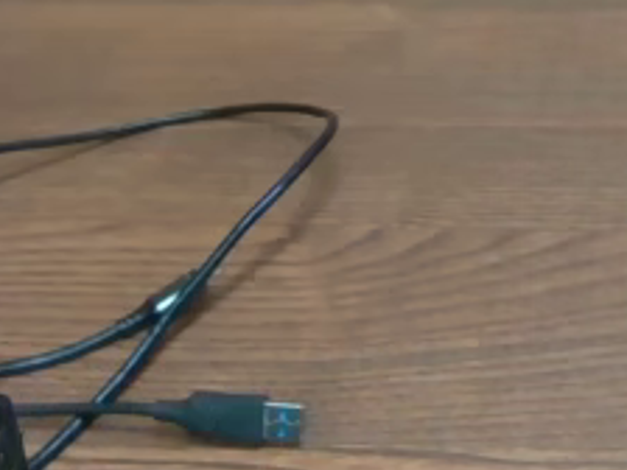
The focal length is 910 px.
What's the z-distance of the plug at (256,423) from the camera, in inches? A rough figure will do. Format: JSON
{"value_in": 13}
